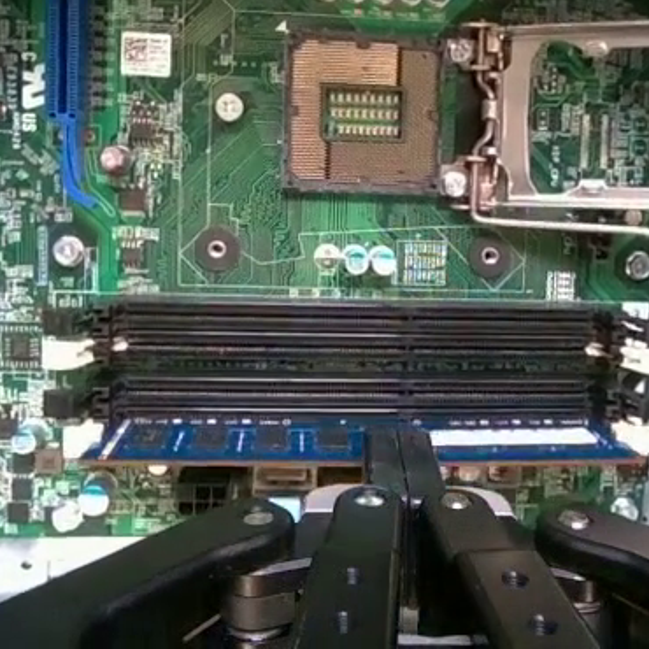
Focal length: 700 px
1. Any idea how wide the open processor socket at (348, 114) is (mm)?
41
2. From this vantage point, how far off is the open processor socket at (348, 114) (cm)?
18.7
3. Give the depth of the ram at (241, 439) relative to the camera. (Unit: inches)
6.9
